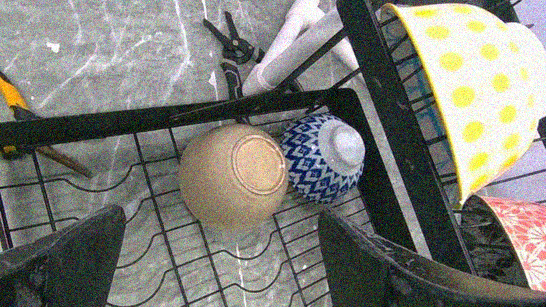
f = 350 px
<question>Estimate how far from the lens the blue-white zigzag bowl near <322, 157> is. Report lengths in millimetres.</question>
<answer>388 mm</answer>
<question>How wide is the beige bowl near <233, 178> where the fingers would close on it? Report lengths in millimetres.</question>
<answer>106 mm</answer>
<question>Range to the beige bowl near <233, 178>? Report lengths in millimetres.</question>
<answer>307 mm</answer>
